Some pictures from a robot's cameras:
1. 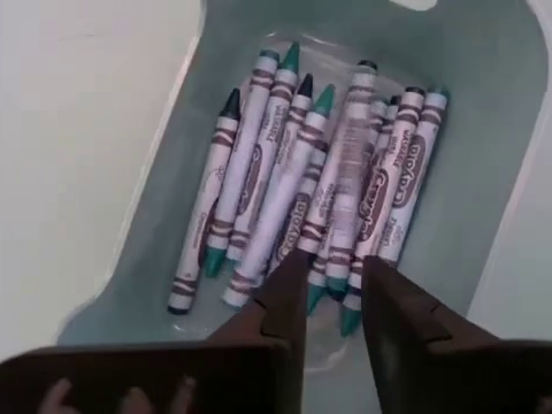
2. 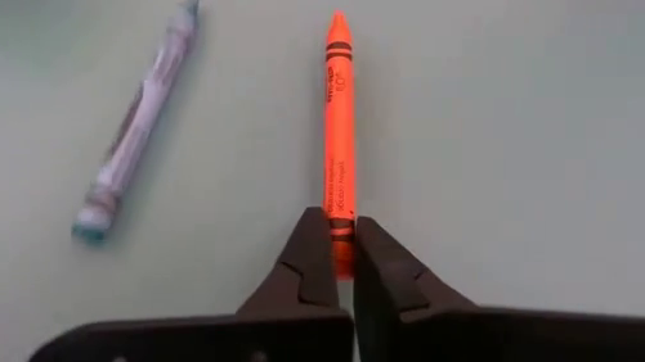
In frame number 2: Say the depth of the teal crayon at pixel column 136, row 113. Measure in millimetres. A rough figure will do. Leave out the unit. 115
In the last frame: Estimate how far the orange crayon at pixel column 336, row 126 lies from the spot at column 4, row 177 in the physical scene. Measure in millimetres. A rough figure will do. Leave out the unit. 89
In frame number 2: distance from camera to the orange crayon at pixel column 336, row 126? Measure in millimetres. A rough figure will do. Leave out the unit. 112
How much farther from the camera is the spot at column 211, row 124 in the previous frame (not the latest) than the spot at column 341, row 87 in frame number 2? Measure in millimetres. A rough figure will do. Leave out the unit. 25
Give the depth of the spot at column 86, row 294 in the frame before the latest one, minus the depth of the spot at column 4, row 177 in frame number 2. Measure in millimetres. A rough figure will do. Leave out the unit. 42
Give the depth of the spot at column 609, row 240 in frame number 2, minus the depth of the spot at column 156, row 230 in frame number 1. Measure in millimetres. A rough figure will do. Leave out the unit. -20
